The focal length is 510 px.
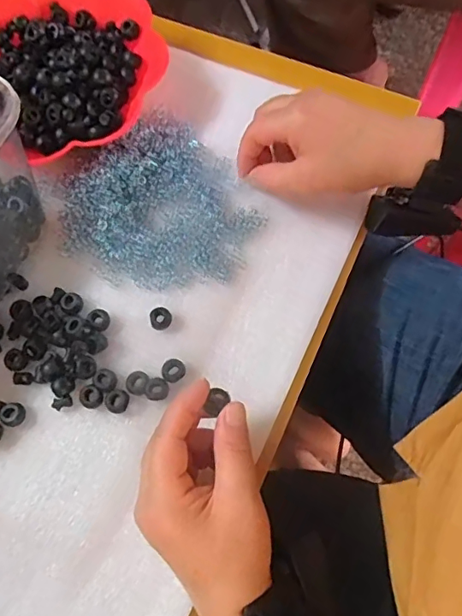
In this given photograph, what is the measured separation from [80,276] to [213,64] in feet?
0.802

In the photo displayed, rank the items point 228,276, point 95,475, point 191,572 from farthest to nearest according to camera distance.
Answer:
point 228,276 → point 95,475 → point 191,572

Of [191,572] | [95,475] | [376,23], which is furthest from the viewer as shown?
[376,23]

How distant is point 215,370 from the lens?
389 millimetres

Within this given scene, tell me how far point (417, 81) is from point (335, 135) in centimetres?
86.0

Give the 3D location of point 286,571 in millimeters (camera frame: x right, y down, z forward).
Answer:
(36, 171, 328)

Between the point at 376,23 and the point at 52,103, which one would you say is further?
the point at 376,23

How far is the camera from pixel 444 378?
0.424 meters

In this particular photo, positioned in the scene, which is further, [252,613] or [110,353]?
[110,353]

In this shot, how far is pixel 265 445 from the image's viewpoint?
36.5 centimetres

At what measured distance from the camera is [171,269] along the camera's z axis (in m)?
0.412

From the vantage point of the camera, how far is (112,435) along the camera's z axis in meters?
0.372

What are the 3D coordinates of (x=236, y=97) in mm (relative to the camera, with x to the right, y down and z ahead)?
(5, -198, 481)

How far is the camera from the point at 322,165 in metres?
0.387

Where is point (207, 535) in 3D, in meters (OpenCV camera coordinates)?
(-0.013, 0.127, 0.280)

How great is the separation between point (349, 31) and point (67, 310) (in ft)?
2.157

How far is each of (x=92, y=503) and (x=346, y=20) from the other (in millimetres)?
747

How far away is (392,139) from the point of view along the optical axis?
14.86 inches

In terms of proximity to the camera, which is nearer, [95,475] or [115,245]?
[95,475]

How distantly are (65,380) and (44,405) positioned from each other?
2.7cm

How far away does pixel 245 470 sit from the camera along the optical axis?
304 millimetres

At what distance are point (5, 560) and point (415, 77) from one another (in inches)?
44.95

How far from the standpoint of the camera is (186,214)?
424 mm
